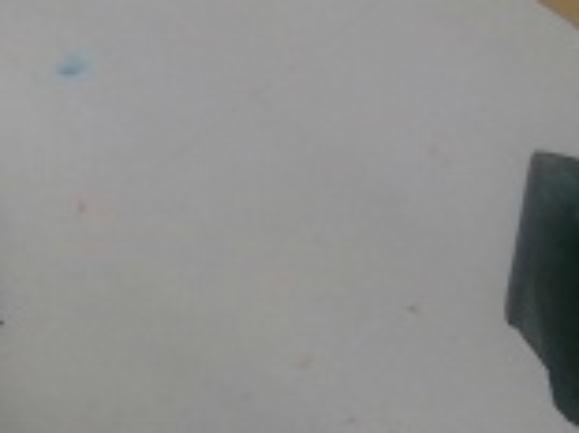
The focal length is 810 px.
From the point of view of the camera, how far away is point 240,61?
0.29m

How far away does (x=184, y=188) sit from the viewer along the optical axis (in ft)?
0.79

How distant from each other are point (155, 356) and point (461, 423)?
3.40 inches

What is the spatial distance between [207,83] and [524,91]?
161mm

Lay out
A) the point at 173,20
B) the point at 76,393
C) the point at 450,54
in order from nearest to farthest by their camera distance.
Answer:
the point at 76,393, the point at 173,20, the point at 450,54

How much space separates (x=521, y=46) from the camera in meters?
0.40

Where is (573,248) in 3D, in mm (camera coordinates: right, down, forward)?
(30, 3, 91)

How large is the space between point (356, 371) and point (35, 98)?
0.401ft

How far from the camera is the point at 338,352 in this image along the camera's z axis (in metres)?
0.22

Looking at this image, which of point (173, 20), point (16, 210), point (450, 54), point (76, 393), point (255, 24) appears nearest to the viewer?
point (76, 393)

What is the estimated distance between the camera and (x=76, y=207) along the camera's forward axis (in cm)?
21.7

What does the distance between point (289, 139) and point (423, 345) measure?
0.268 feet

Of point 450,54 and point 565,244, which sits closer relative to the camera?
point 565,244

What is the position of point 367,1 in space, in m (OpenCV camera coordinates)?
(0.034, -0.097, 0.368)

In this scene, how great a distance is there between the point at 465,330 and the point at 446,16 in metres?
0.19

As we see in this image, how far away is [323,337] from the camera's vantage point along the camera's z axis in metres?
0.23

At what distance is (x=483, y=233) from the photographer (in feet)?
0.95

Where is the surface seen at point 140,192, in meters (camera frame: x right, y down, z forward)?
(-0.043, -0.007, 0.231)

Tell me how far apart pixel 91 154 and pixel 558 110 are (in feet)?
0.74

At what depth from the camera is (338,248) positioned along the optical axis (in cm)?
25.1

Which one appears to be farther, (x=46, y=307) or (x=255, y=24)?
(x=255, y=24)

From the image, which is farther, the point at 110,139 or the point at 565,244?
the point at 110,139

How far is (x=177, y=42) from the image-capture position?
0.29m
